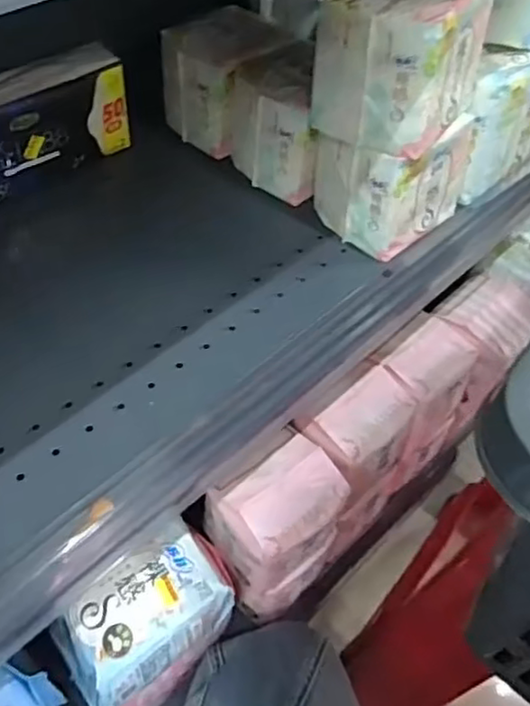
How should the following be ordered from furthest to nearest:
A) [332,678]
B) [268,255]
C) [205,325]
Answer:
1. [332,678]
2. [268,255]
3. [205,325]

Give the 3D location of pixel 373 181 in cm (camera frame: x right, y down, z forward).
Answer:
(8.1, -12.9, 48.0)

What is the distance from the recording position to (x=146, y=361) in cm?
45.4

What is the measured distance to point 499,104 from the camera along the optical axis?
1.627 feet

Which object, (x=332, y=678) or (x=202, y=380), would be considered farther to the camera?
(x=332, y=678)

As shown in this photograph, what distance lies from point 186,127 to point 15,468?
0.360m

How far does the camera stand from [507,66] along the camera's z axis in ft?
1.672

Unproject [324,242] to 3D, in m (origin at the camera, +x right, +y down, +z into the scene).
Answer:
(0.050, -0.094, 0.541)

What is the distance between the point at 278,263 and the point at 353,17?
19.5cm

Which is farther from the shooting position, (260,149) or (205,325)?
(260,149)

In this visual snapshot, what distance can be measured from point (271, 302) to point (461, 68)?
213 millimetres

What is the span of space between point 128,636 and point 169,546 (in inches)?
2.84

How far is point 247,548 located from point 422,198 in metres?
0.314

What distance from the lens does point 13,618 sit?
0.361m

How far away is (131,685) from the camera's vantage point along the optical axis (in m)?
0.508

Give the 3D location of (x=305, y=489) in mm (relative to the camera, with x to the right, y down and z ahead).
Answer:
(32, 110, 561)

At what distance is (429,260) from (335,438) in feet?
0.585

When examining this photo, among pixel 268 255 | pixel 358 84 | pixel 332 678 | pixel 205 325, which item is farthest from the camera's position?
pixel 332 678

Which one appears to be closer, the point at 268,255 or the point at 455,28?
the point at 455,28

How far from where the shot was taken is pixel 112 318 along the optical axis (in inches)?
19.02

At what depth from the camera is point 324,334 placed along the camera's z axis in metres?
0.473

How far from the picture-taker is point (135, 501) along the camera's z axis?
396mm

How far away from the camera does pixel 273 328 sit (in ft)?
1.563
